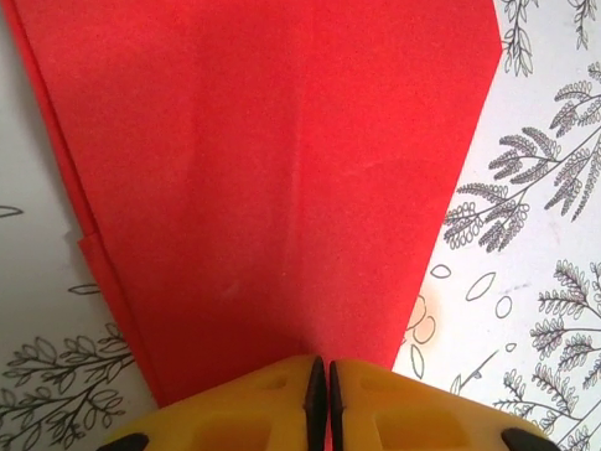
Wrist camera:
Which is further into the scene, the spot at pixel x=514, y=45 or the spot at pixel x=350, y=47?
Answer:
I think the spot at pixel x=514, y=45.
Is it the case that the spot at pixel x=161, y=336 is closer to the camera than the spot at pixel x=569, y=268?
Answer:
Yep
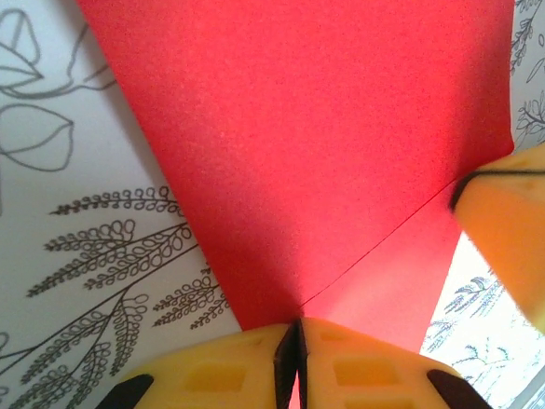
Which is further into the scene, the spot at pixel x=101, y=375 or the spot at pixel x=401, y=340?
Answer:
I think the spot at pixel x=401, y=340.
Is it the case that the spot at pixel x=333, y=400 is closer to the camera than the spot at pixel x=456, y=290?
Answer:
Yep
